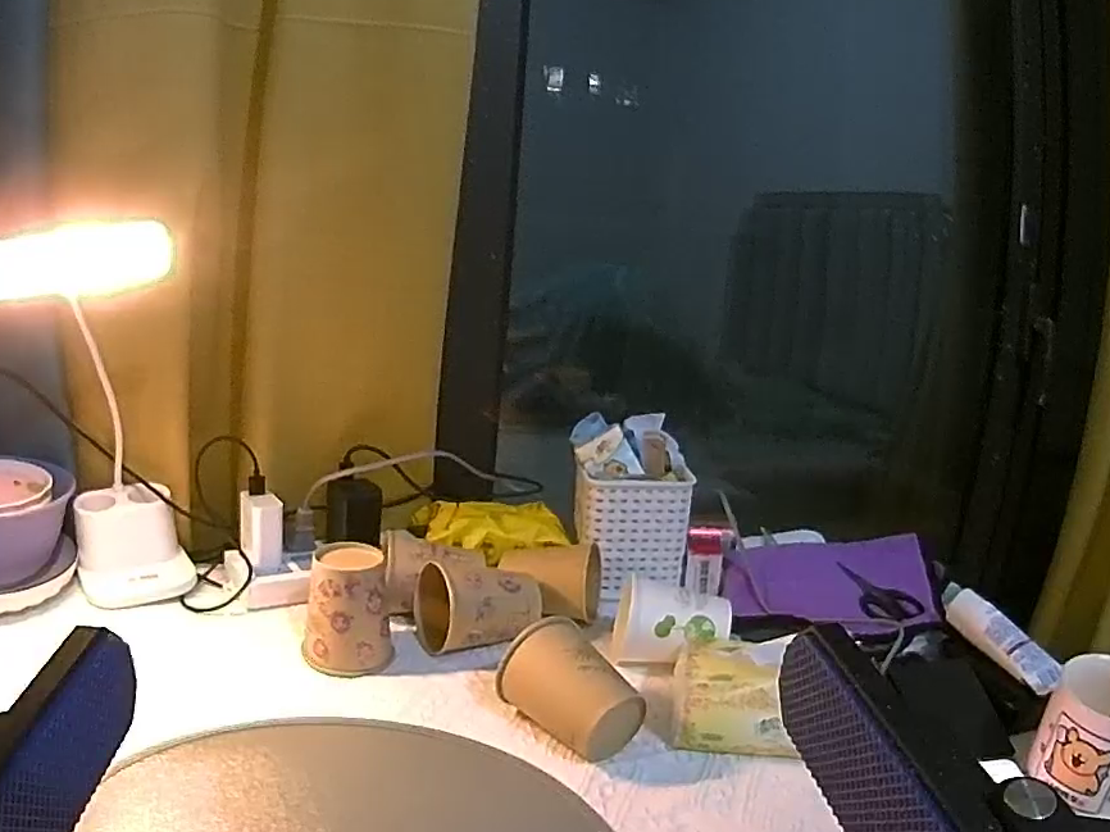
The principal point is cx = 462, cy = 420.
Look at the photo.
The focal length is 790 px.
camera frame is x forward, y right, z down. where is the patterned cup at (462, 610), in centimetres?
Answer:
(56.7, 0.6, 15.6)
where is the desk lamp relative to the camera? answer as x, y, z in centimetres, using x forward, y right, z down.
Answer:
(64.8, -28.2, 14.1)
